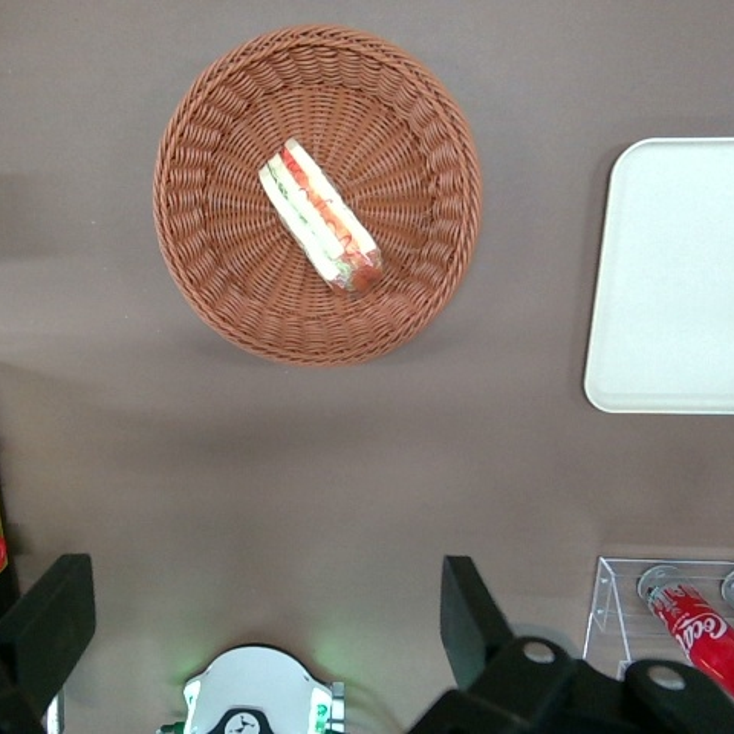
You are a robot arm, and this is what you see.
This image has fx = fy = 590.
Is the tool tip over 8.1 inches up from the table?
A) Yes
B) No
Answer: A) Yes
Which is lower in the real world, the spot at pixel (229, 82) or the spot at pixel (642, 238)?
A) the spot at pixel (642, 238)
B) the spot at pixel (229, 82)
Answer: A) the spot at pixel (642, 238)
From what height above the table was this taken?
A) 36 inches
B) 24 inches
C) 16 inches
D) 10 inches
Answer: B) 24 inches
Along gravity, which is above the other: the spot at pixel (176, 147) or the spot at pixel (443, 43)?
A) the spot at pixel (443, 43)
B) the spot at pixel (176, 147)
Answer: B) the spot at pixel (176, 147)
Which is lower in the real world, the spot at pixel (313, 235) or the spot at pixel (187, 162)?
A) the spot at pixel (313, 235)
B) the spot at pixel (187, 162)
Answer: B) the spot at pixel (187, 162)
